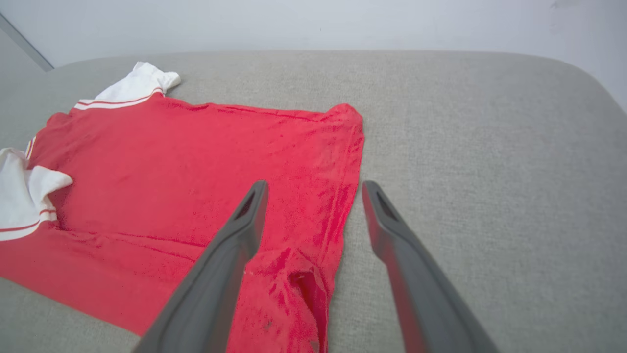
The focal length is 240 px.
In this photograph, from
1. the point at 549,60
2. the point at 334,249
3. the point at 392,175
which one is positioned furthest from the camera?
the point at 549,60

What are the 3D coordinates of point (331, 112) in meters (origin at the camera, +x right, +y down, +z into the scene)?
(0.022, -0.067, 0.265)

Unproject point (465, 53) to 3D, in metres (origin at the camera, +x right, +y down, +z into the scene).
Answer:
(0.228, -0.176, 0.347)

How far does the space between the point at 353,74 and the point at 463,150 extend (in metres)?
0.17

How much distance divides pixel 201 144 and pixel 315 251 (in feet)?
0.58

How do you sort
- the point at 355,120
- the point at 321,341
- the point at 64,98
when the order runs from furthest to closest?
1. the point at 64,98
2. the point at 355,120
3. the point at 321,341

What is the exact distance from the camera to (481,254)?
176 millimetres

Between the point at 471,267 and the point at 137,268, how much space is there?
0.891 ft

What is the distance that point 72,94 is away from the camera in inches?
16.24

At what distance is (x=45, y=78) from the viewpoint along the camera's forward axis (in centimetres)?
51.3

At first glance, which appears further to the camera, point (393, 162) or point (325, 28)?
point (325, 28)

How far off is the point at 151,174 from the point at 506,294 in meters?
0.33

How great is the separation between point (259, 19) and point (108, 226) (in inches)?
19.77

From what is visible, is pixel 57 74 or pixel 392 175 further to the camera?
pixel 57 74

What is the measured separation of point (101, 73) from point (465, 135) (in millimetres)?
637

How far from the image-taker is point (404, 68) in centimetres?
32.5

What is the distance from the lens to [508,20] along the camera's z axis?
0.42 meters

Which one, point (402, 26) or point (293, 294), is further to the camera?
point (402, 26)

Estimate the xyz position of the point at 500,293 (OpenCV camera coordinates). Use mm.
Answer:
(132, 85, 161)

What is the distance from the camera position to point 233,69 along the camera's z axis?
378 mm

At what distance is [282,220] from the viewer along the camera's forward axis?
0.21 m

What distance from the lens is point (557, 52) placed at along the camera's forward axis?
432 mm

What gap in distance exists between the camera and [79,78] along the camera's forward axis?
462 millimetres
